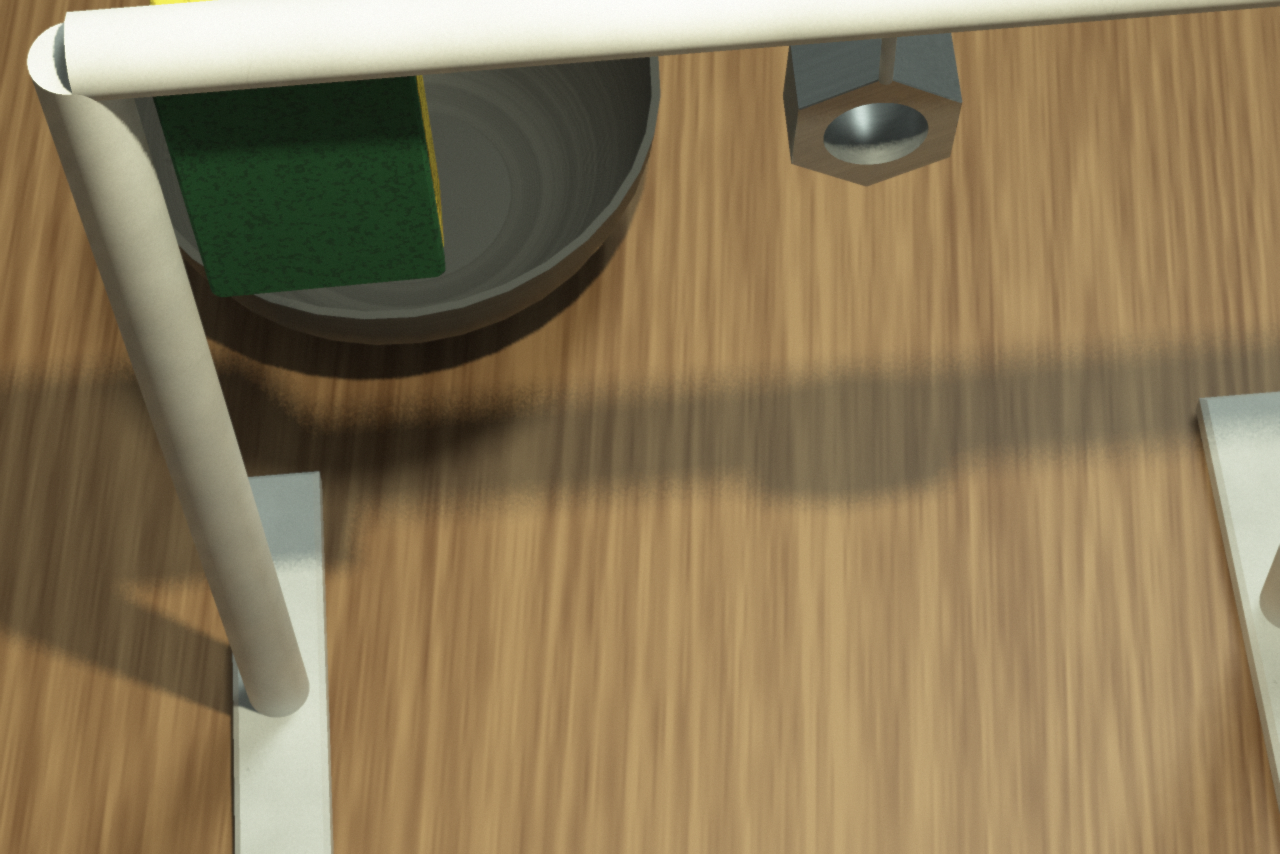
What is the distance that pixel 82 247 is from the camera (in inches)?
39.58

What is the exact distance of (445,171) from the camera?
3.324 feet

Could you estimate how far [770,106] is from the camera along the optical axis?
1029mm

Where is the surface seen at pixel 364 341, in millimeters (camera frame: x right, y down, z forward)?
(-91, -28, 931)

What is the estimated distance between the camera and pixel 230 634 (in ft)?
2.795

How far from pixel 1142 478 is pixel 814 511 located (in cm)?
11.2

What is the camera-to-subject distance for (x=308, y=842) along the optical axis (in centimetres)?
88.0

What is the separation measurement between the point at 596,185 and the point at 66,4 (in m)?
0.227

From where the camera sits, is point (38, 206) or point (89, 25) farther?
point (38, 206)

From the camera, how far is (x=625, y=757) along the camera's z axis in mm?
904

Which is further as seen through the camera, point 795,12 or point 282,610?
point 282,610

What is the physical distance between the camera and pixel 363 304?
983mm

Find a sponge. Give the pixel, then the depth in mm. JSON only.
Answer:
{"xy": [308, 183], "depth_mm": 659}

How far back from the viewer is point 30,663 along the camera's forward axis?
92.5 cm

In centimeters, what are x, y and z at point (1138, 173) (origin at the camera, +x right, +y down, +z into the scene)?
(18.0, -9.1, 101.1)

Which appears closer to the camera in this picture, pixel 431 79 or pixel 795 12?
pixel 795 12

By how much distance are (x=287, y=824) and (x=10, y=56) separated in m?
0.335

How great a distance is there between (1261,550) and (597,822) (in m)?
0.236
